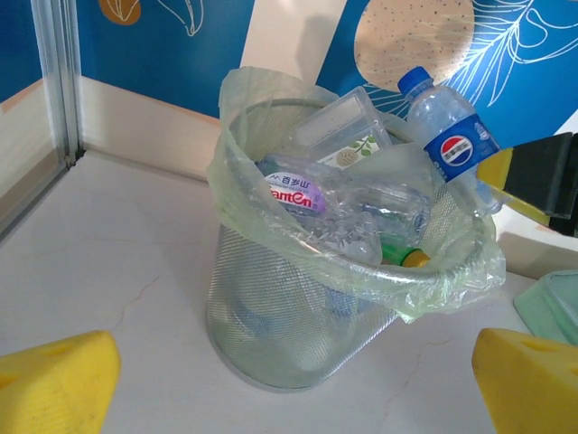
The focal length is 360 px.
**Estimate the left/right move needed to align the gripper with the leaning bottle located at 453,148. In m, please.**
0.147 meters right

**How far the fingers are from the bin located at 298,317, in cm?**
~23.0 centimeters

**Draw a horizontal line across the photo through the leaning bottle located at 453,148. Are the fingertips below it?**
yes

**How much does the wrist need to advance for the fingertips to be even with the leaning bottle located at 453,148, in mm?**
~251 millimeters

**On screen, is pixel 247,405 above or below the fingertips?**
below

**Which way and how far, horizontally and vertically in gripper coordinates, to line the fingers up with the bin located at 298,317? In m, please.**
0.005 meters right, 0.146 meters down

